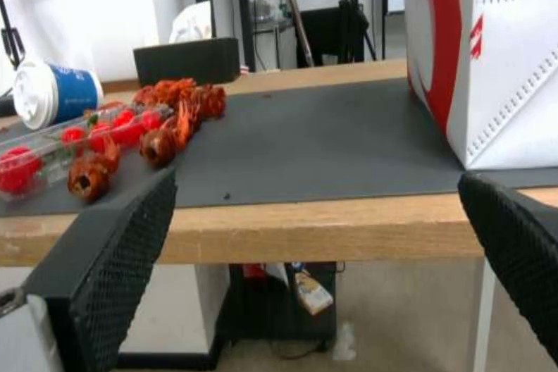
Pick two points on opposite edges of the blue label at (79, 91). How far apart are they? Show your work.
Actual size ≈ 7.0 cm
Edge pixels: (58, 93), (96, 90)
Size in the image = √((96 − 58)² + (93 − 90)²) = 38 px
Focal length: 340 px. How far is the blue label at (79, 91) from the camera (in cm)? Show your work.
Distance = focal length × actual size ÷ size in the image = 340 × 7.0 ÷ 38 = 62.6 cm
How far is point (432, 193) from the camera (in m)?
0.26
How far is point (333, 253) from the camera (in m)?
0.24
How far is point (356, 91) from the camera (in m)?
0.56
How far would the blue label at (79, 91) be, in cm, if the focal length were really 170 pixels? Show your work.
Distance = focal length × actual size ÷ size in the image = 170 × 7.0 ÷ 38 = 31.3 cm
